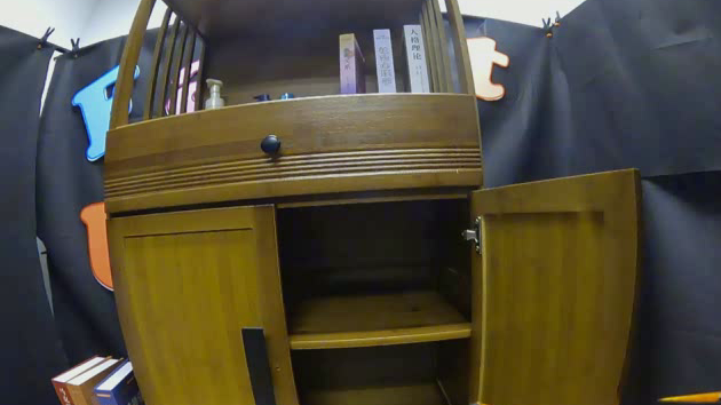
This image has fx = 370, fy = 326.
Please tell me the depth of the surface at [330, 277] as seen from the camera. 31.3 inches.
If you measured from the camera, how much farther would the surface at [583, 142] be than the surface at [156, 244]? 21.2 inches.
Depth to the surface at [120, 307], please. 17.6 inches.
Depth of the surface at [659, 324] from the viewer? 28.6 inches.
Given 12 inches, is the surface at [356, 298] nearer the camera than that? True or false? False.
